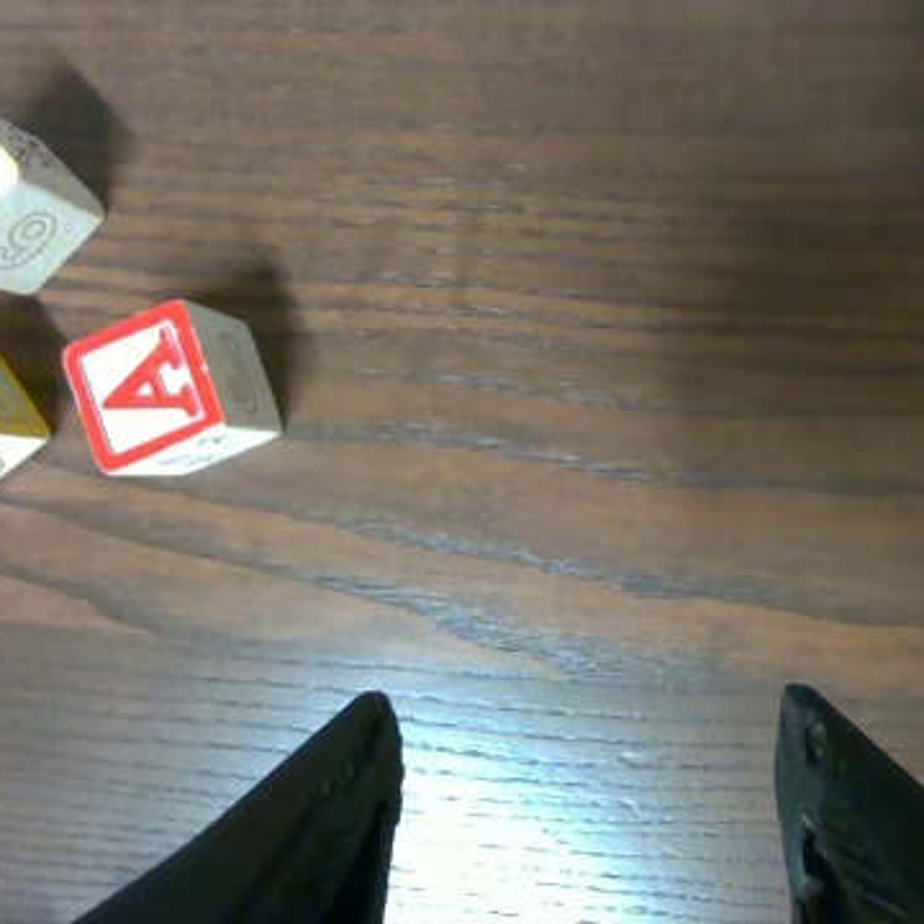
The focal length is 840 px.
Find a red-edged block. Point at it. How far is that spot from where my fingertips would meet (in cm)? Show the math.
Where the fingertips would meet: pixel (570, 764), depth ≈ 9.5 cm
Red-edged block: pixel (165, 376), depth ≈ 17.4 cm
Ahead = object depth - fingertip depth = 17.4 - 9.5 = 7.9 cm
Right of the fingertips ≈ -8.5 cm
Down from the fingertips ≈ -5.2 cm
Straight-line distance = √(ahead² + right² + down²) = √(7.9² + (-8.5)² + (-5.2)²) = 12.7 cm
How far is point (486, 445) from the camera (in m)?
0.20
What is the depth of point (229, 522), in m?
0.20
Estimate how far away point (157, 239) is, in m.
0.21
